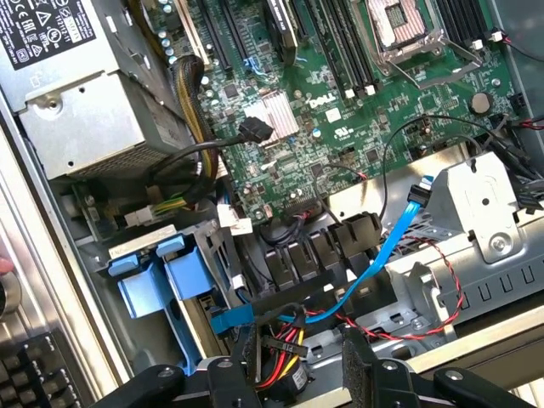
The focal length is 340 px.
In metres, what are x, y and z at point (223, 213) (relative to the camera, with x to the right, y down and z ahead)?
(-0.041, 0.005, 0.288)

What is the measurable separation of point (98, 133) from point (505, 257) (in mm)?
314

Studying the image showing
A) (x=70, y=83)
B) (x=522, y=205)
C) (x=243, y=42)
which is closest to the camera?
(x=70, y=83)

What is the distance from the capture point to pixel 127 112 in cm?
19.4

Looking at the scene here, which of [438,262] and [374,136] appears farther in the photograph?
[374,136]

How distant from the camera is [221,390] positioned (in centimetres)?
8.3

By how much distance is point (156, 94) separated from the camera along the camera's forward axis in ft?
0.835

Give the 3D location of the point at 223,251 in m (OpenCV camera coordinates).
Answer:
(-0.040, 0.037, 0.285)

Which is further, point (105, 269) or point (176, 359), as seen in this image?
point (176, 359)

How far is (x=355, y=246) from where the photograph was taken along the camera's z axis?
0.275 metres

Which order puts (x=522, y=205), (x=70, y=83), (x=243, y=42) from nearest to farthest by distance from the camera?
(x=70, y=83) → (x=522, y=205) → (x=243, y=42)

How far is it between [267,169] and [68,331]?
0.947ft

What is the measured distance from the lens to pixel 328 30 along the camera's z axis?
314 millimetres

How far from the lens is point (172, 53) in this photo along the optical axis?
12.92 inches

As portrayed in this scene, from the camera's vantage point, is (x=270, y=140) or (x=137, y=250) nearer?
(x=137, y=250)

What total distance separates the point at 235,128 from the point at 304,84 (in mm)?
84

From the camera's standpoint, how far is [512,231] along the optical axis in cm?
27.0

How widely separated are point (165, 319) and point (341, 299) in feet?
0.481

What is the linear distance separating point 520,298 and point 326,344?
0.553 feet

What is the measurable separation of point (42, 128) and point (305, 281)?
0.210 meters

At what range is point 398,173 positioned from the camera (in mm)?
359

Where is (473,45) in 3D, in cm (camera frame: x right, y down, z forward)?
(19.9, -16.0, 32.6)

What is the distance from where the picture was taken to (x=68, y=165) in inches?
7.69
